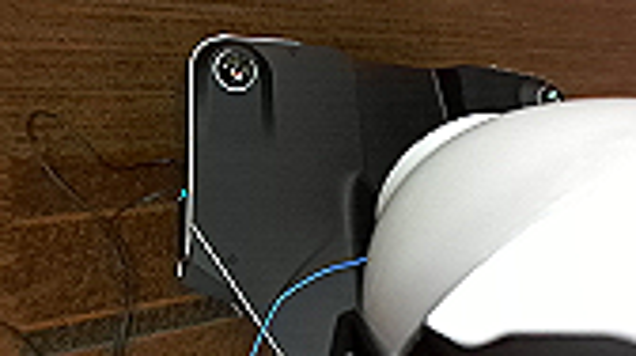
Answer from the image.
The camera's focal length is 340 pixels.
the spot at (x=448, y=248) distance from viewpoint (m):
0.128
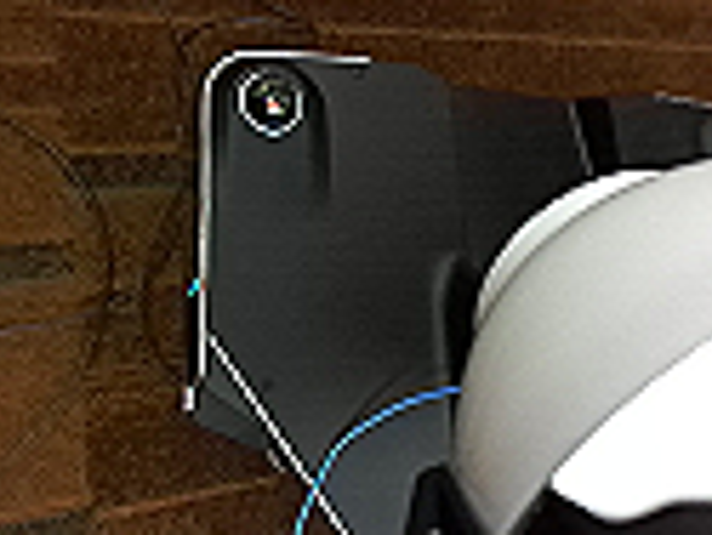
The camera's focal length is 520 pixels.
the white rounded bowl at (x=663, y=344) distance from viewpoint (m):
0.090
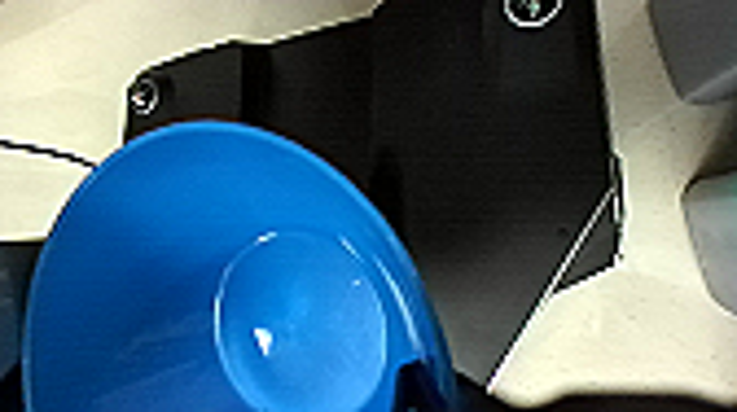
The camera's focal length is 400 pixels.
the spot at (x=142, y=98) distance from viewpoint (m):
0.595
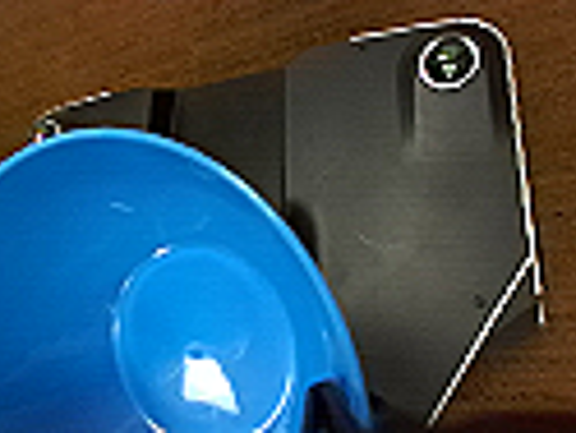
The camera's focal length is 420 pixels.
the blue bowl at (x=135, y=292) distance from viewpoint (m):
0.191
